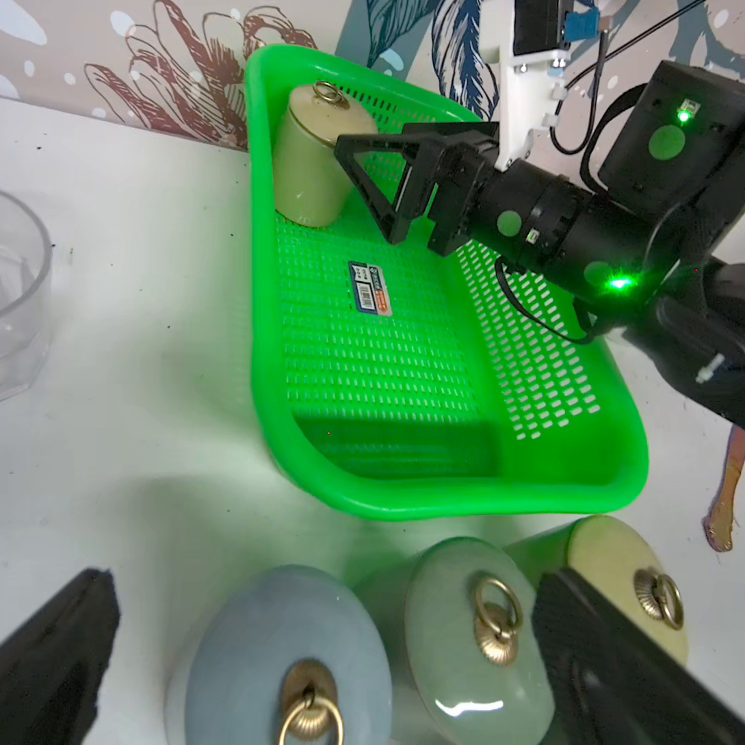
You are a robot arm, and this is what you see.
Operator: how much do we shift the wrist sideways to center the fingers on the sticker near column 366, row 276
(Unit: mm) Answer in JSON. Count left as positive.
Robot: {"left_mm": -35}
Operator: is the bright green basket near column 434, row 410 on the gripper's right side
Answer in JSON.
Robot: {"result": true}
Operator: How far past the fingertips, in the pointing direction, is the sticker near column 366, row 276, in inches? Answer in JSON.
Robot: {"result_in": 13.1}
